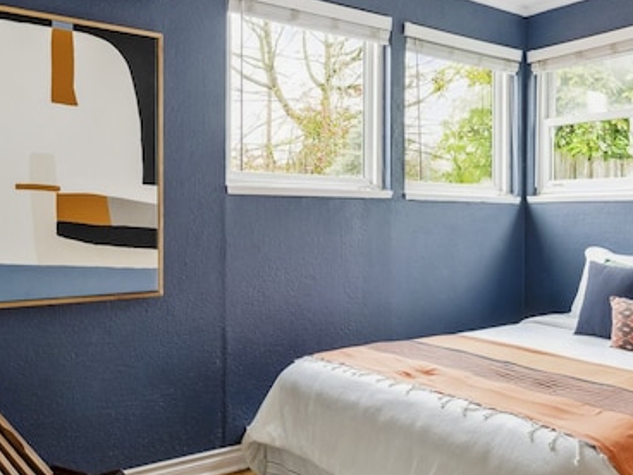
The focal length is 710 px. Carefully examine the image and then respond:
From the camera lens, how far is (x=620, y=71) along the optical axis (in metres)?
4.08

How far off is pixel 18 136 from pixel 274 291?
4.27 feet

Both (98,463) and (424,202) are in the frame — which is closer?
(98,463)

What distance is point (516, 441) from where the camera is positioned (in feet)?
6.34

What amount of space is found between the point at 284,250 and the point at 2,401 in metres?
1.38

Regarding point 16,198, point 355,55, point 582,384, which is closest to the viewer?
point 582,384

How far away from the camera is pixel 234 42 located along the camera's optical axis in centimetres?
355

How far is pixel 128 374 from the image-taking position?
10.3 ft

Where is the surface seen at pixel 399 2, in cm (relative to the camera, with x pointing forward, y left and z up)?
(402, -47, 131)

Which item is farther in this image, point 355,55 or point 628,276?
point 355,55

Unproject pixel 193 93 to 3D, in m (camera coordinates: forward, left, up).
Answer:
(3.33, 0.55, 0.64)

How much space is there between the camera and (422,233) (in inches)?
161

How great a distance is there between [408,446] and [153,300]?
1.47m

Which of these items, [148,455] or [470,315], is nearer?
[148,455]

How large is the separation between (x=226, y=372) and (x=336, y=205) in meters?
1.02

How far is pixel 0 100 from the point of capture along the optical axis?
9.40 feet

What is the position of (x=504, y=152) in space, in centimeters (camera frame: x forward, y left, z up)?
(455, -122, 55)

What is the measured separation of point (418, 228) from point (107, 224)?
1766 mm

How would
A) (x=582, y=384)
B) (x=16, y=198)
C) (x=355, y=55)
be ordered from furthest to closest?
1. (x=355, y=55)
2. (x=16, y=198)
3. (x=582, y=384)

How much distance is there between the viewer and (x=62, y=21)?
3.00 meters

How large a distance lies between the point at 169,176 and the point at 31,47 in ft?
2.36

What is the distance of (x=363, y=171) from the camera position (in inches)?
156

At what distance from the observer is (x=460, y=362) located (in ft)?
9.20
